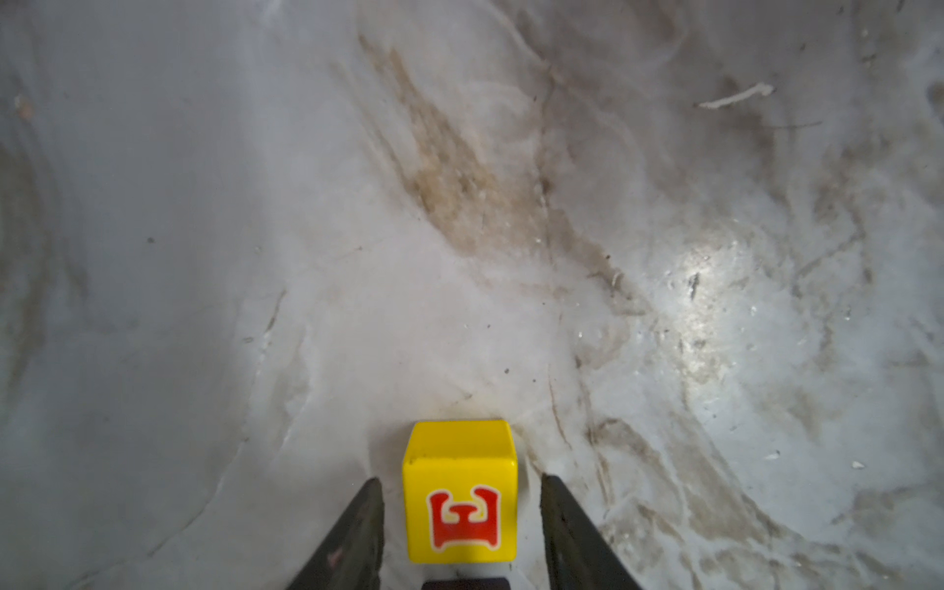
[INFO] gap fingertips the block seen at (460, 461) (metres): 0.020
